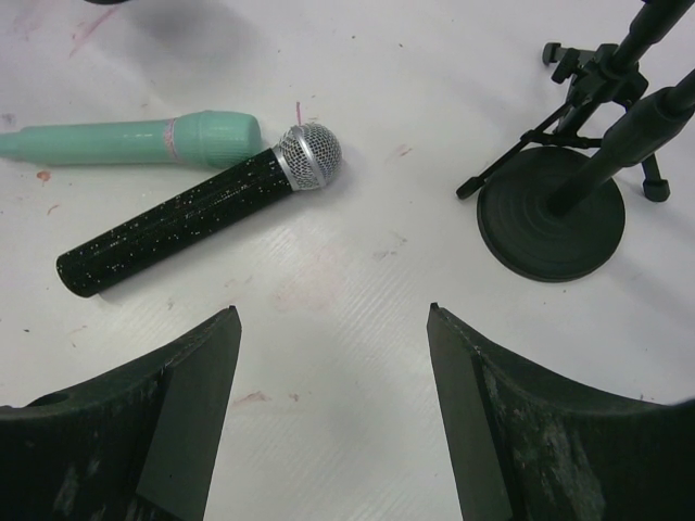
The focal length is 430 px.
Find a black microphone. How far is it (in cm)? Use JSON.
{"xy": [302, 162], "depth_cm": 31.1}
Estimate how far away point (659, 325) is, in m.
0.31
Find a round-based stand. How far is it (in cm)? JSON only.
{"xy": [544, 246], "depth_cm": 31.8}
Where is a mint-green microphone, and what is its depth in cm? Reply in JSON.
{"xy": [211, 138], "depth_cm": 33.2}
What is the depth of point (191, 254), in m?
0.35
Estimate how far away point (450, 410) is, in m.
0.12
